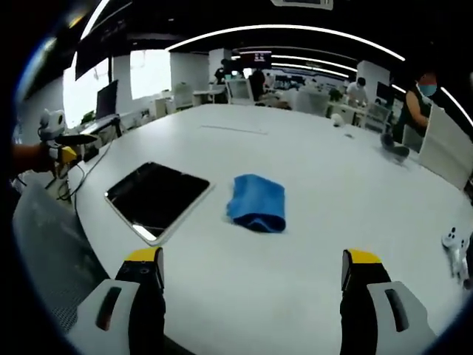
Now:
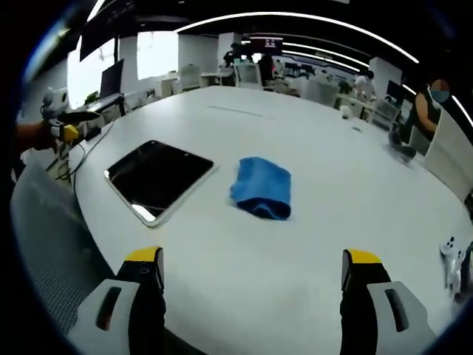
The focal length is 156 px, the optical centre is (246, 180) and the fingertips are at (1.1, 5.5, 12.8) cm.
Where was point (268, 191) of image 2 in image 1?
[263, 206]
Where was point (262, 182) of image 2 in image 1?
[256, 198]
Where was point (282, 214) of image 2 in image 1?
[277, 227]
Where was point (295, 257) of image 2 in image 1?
[292, 266]
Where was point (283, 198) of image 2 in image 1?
[277, 212]
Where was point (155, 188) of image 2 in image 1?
[155, 209]
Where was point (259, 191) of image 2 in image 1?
[253, 207]
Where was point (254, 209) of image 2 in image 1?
[250, 224]
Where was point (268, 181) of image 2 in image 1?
[262, 197]
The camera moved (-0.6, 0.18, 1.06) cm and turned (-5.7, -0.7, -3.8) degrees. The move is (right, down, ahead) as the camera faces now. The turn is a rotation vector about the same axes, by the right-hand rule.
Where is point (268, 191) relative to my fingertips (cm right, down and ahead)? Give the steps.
In image 1: (263, 206)
Lens distortion: small
Corrected for the turn = (263, 206) rotated by (5.7, 0.7, 3.8) degrees = (263, 191)
Disparity in x = 263 − 268 = -5 px, too small to triangulate
Depth ≈ 20.6 cm
Right of the camera = (x − centre x) × depth / focal length = (268 − 246) × 20.6 / 156 = 2.9 cm
Down from the camera = (y − centre y) × depth / focal length = (191 − 180) × 20.6 / 156 = 1.5 cm
From the fingertips = (right, down, depth) − fingertips = (2.9, 1.5, 20.6) − (1.1, 5.5, 12.8) = (1.8, -4.0, 7.8) cm
If I closed now, would that point be between the fingertips? no
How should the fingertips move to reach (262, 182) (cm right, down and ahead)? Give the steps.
In image 1: (256, 198)
Lens distortion: small
Corrected for the turn = (256, 198) rotated by (5.7, 0.7, 3.8) degrees = (257, 183)
Disparity in x = 257 − 262 = -5 px, too small to triangulate
Depth ≈ 21.8 cm
Right of the camera = (x − centre x) × depth / focal length = (262 − 246) × 21.8 / 156 = 2.2 cm
Down from the camera = (y − centre y) × depth / focal length = (182 − 180) × 21.8 / 156 = 0.3 cm
From the fingertips = (right, down, depth) − fingertips = (2.2, 0.3, 21.8) − (1.1, 5.5, 12.8) = (1.1, -5.2, 9.0) cm
If I closed now, would that point be between the fingertips? no
